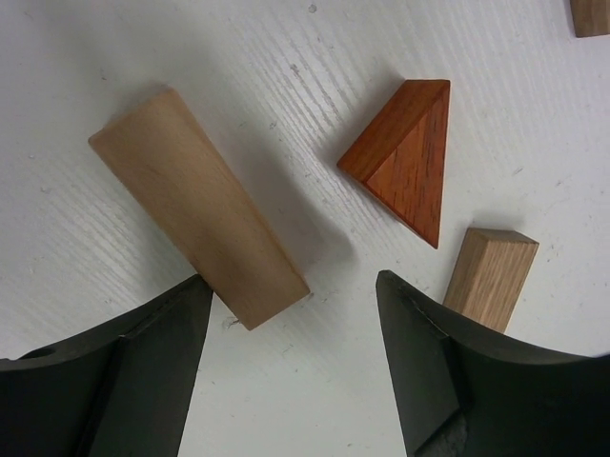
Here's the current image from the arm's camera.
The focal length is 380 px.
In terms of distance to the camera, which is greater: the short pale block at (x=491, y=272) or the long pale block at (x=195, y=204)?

The short pale block is further.

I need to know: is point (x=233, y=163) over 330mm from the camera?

no

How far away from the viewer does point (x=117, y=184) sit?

I'd say 13.1cm.

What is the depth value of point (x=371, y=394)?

I'd say 20.1cm.

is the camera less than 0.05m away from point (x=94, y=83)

no

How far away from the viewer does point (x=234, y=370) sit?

Looks like 17.4cm.

